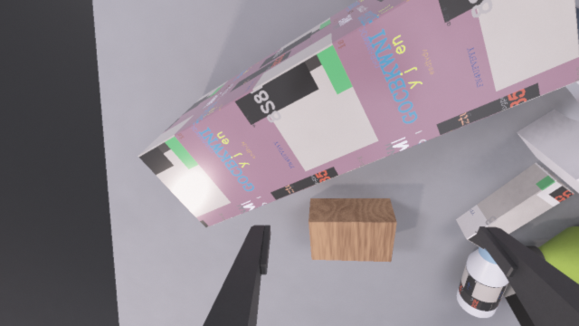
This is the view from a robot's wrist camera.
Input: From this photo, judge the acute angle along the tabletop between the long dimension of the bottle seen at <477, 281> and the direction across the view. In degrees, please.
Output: 83 deg
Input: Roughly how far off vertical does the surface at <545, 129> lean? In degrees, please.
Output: 0 deg
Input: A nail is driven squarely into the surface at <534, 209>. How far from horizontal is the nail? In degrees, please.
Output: 90 deg
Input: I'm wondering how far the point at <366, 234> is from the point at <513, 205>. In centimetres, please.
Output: 15 cm
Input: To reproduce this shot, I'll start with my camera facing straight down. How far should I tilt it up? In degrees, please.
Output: 33 deg
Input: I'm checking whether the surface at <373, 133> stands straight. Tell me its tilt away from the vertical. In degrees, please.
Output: 90 deg
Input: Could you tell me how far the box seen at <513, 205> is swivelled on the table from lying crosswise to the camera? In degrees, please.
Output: 58 deg
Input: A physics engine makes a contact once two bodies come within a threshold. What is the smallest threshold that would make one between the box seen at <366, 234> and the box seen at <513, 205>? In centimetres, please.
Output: 8 cm
